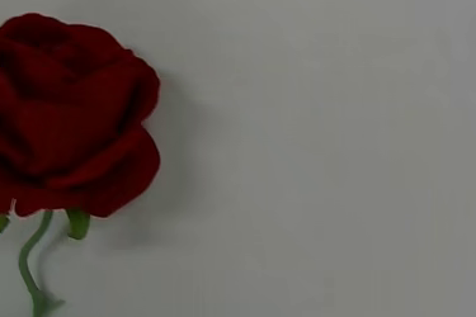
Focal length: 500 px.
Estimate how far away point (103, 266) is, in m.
0.260
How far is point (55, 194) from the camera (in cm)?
20.2
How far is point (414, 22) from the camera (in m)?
0.226
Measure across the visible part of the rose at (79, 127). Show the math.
Actual span ≈ 8.3 cm
Edge pixels: (79, 24), (79, 209)
Span in the image = 209 - 24 = 185 px
